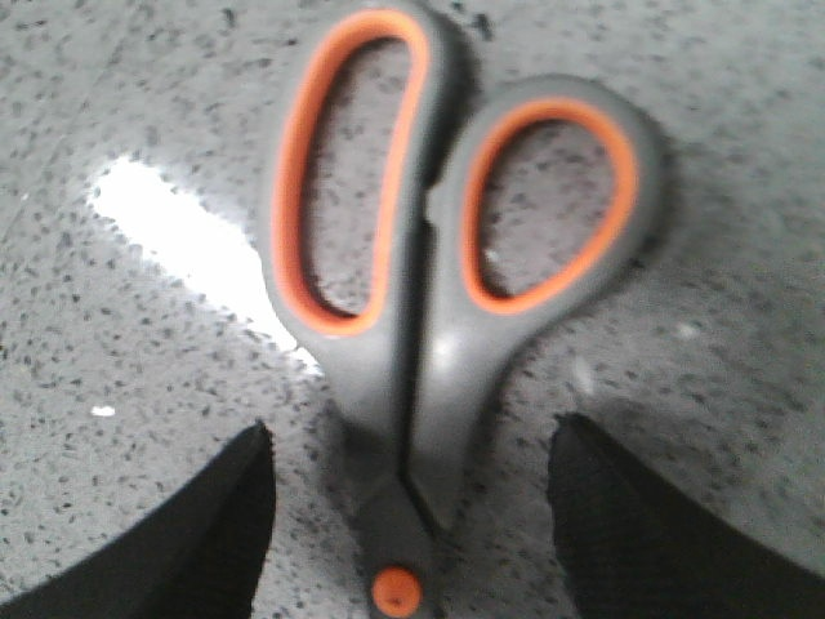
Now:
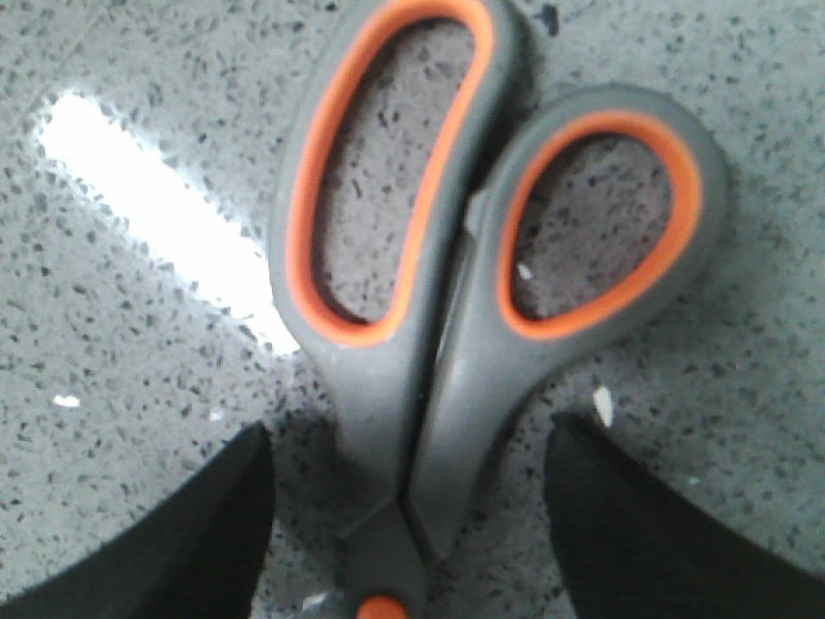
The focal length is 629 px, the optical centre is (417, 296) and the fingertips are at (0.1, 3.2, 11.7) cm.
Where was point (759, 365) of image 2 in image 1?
[725, 321]
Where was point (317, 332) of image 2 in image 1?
[307, 326]
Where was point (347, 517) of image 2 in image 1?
[355, 496]
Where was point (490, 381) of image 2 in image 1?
[468, 357]
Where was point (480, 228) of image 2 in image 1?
[440, 218]
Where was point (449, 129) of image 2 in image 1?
[401, 133]
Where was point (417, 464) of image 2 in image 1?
[412, 440]
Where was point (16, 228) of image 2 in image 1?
[48, 264]
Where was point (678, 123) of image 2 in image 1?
[610, 103]
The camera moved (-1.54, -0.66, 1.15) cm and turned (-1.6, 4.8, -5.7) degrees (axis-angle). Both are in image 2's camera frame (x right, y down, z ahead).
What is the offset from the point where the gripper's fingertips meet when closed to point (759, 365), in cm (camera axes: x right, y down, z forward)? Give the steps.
In image 1: (725, 321)
Lens distortion: small
With the camera's turn undone = (725, 321) rotated by (1.6, -4.8, 5.7) degrees = (659, 330)
Parallax in x = 659 - 759 = -100 px
Pixels from centre = 659 - 417 = 242 px
Depth = (focal length * move right - pixels from centre * move ahead) / parallax = (629 * (-1.54) - 242 * 1.15) / (-100) = (-968.66 - 278.3) / (-100) = -1246.96 / (-100) = 12.5 cm
Right of the camera = (x - centre x) * depth / focal length = (759 - 417) * 12.5 / 629 = 6.8 cm
Down from the camera = (y - centre y) * depth / focal length = (365 - 296) * 12.5 / 629 = 1.4 cm
Offset = (right, down, depth) - fingertips = (6.8, 1.4, 12.5) - (0.1, 3.2, 11.7) = (6.7, -1.8, 0.8) cm
Between the fingers? no
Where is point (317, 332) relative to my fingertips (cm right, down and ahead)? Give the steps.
In image 1: (307, 326)
Lens distortion: small
With the camera's turn undone = (307, 326) rotated by (1.6, -4.8, 5.7) degrees = (250, 295)
Parallax in x = 250 - 317 = -67 px
Pixels from centre = 250 - 417 = -167 px
Depth = (focal length * move right - pixels from centre * move ahead) / parallax = (629 * (-1.54) - (-167) * 1.15) / (-67) = (-968.66 - (-192.05)) / (-67) = -776.61 / (-67) = 11.6 cm
Right of the camera = (x - centre x) * depth / focal length = (317 - 417) * 11.6 / 629 = -1.8 cm
Down from the camera = (y - centre y) * depth / focal length = (332 - 296) * 11.6 / 629 = 0.7 cm
Offset = (right, down, depth) - fingertips = (-1.8, 0.7, 11.6) - (0.1, 3.2, 11.7) = (-1.9, -2.5, -0.1) cm
Between the fingers? no
